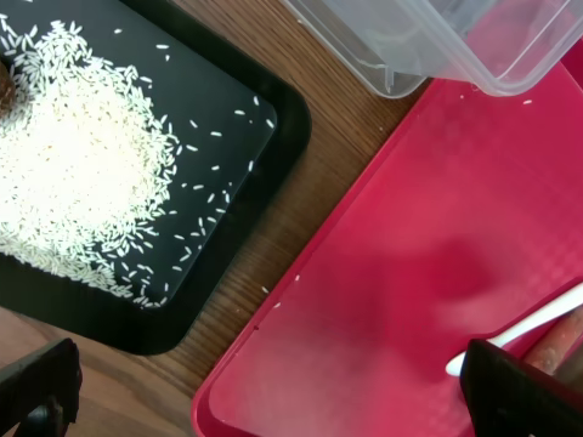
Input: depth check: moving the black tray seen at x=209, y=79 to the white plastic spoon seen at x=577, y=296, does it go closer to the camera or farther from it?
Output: Farther
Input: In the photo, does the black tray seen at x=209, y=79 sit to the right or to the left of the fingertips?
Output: Left
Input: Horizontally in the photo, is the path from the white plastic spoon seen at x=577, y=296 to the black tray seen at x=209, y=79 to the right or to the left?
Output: Left
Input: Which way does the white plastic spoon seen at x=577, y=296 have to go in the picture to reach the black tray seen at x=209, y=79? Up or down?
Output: Up
